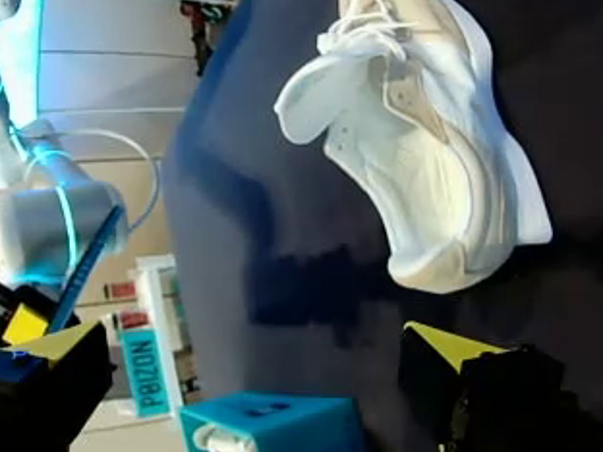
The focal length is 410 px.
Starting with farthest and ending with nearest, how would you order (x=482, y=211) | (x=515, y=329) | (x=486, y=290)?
(x=486, y=290)
(x=515, y=329)
(x=482, y=211)

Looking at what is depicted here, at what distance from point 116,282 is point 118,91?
3.968 feet

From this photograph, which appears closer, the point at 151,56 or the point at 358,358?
the point at 358,358

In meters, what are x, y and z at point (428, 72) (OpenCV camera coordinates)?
(0.085, -0.098, 0.246)

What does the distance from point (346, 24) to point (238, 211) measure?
45.6 centimetres

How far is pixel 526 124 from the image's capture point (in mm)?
267

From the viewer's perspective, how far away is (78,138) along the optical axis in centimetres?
204.9

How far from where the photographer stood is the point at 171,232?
43.33 inches

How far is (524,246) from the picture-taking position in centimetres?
28.2

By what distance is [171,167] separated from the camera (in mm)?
1049

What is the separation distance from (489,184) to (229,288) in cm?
62.0

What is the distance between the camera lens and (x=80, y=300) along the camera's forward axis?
1.979m

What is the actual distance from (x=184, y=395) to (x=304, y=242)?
150.2 centimetres

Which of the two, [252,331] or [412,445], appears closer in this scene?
[412,445]

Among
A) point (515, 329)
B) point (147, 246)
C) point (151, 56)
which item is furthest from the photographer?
point (151, 56)

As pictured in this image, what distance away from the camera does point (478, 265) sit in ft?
0.755

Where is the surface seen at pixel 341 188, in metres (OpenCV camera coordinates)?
(0.046, -0.043, 0.466)

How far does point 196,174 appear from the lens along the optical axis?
0.880 meters

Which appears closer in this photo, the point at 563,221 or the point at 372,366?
the point at 563,221

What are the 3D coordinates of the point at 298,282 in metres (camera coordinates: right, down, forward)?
(-0.003, 0.079, 0.562)

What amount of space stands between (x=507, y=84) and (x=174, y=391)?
1.797 metres

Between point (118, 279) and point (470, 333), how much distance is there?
2111mm

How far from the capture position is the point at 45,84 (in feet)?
6.698
